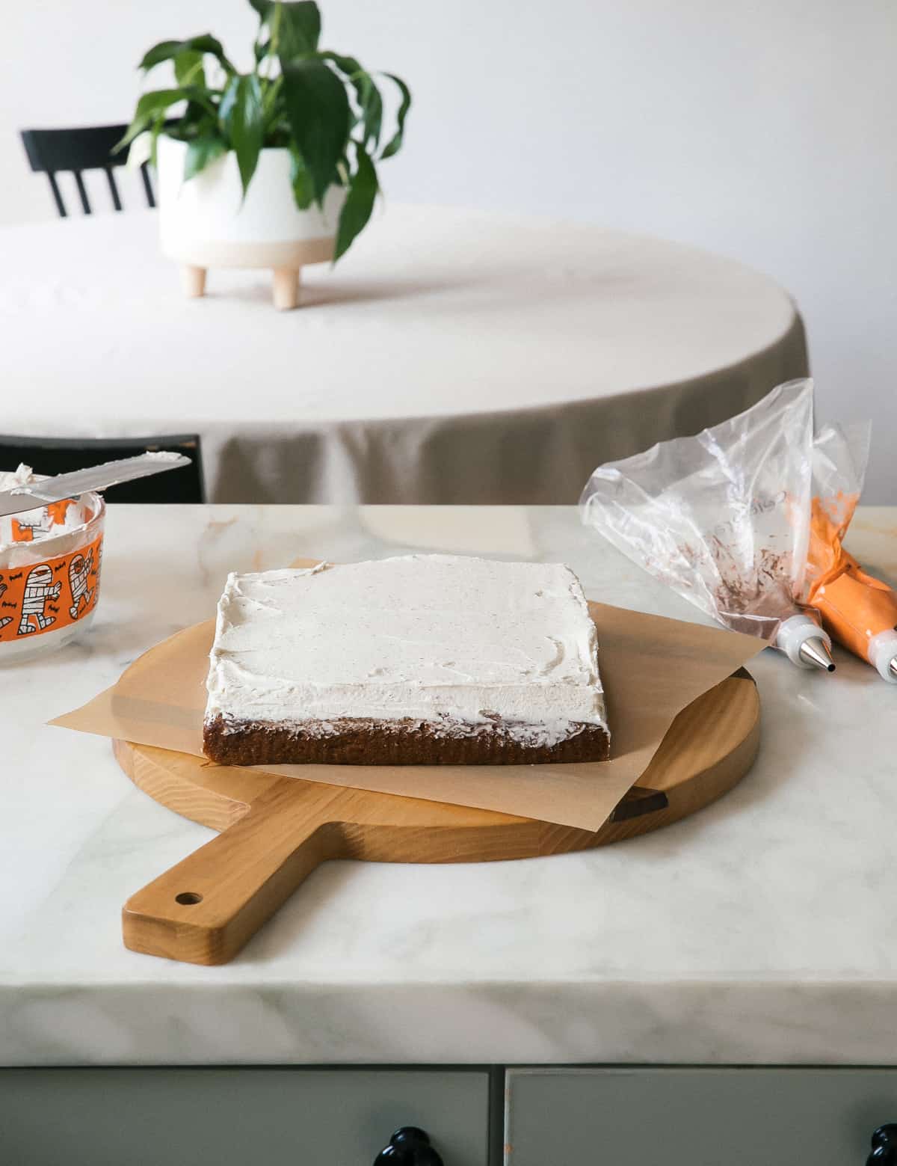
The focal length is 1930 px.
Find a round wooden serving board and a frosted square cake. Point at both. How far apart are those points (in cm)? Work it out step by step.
Round wooden serving board: pixel (385, 828), depth: about 92.3 cm
Frosted square cake: pixel (406, 663), depth: about 99.0 cm
Difference in the image plane: about 7.6 cm
Depth difference = 99.0 - 92.3 = 6.7 cm
Distance = sqrt(difference in the image plane^2 + depth difference^2) = sqrt(7.6^2 + 6.7^2) = 10.1 cm
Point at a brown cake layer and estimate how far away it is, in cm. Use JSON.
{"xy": [388, 744], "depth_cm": 96.8}
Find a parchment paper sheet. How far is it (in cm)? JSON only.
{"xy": [540, 793], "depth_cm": 94.9}
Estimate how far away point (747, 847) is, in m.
0.947
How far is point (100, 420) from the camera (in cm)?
171.9
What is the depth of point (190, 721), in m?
1.009
